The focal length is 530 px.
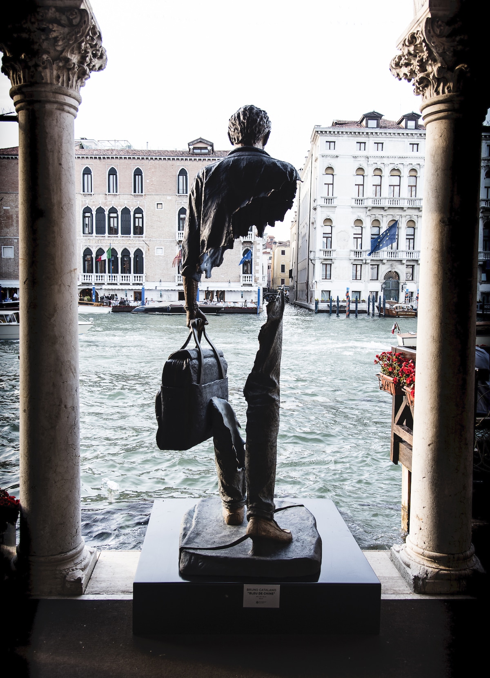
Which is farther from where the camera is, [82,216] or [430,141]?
[82,216]

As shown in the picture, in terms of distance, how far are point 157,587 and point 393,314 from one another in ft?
95.4

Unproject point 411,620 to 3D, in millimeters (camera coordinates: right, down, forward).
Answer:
(651, 1101, 2084)

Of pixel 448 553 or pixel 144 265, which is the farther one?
pixel 144 265

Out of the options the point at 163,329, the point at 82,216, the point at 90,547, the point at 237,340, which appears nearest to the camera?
the point at 90,547

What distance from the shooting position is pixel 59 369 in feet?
7.15

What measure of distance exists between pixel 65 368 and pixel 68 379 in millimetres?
49

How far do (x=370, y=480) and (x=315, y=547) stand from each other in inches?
111

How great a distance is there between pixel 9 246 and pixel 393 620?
31230 mm

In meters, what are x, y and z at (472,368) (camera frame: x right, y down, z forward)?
(0.96, 0.12, 2.24)

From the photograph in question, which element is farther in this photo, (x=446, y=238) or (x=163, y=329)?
(x=163, y=329)

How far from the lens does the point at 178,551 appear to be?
2215mm

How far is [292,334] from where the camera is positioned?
697 inches

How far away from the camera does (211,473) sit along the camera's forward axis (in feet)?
16.4

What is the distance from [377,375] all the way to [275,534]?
2.13 meters

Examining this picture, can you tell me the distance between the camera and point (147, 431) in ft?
20.4

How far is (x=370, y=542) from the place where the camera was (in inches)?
136

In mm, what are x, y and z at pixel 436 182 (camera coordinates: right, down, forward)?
(788, -643, 2189)

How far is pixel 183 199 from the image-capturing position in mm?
32000

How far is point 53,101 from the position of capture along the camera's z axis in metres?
2.10

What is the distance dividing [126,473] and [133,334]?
13.3 metres

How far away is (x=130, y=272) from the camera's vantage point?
1291 inches

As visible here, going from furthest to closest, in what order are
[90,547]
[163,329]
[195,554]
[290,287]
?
[290,287] → [163,329] → [90,547] → [195,554]
